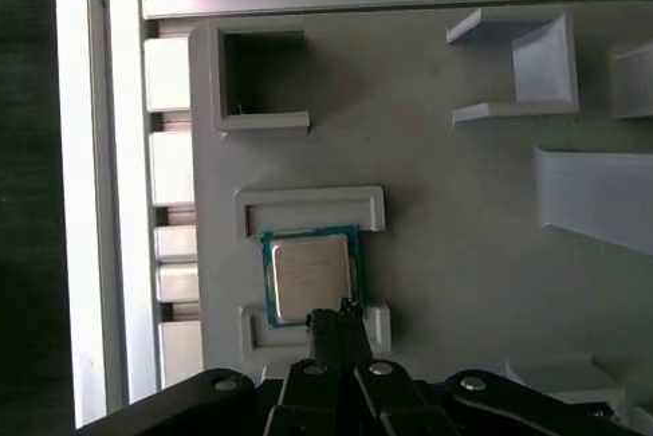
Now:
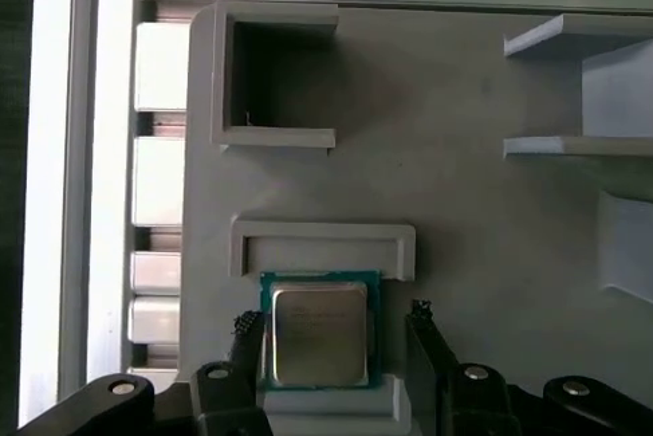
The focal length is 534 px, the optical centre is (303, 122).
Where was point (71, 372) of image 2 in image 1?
[113, 336]
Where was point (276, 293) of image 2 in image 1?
[274, 248]
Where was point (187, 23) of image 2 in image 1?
[185, 36]
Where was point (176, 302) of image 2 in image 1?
[193, 266]
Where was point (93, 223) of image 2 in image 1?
[121, 207]
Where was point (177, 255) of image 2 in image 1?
[191, 227]
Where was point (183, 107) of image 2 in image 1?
[187, 106]
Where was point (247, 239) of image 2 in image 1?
[248, 207]
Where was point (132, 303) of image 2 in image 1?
[158, 271]
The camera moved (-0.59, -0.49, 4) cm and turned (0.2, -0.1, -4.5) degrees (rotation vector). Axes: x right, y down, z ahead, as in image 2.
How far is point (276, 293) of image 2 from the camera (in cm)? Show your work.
Same point in image 1: (274, 248)
Lens distortion: small
Without the rotation = (274, 248) rotated by (-0.2, 0.1, 4.5) degrees = (265, 247)
Shift in y = 247 - 293 = -46 px
Pixels from centre = 247 - 122 = 125 px
Depth = (focal length * move down - pixels from centre * move ahead) / shift = (534 * (-0.49) - 125 * 4) / (-46) = (-261.66 - 500) / (-46) = -761.66 / (-46) = 16.6 cm
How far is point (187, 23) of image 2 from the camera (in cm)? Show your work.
Same point in image 1: (185, 36)
Lens distortion: small
Without the rotation = (185, 36) rotated by (-0.2, 0.1, 4.5) degrees = (193, 29)
Shift in x = 193 - 187 = 6 px, too small to triangulate
Depth: about 18.8 cm
